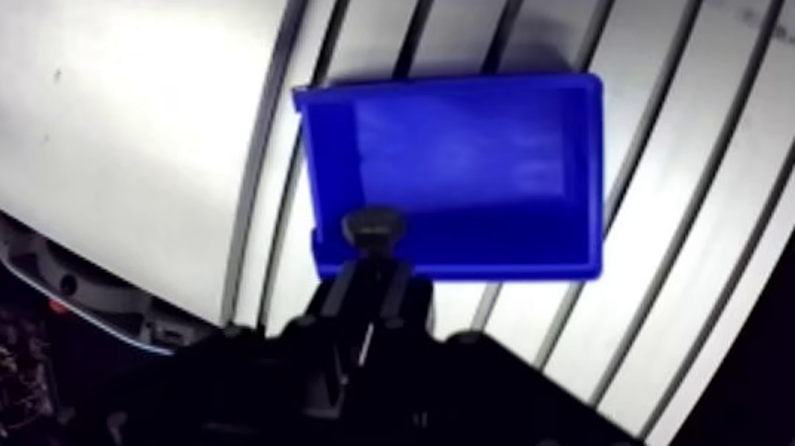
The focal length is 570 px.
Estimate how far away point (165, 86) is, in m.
0.334
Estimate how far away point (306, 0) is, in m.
0.324
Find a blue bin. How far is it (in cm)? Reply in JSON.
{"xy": [470, 151], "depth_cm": 34.4}
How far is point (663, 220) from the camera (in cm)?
34.7
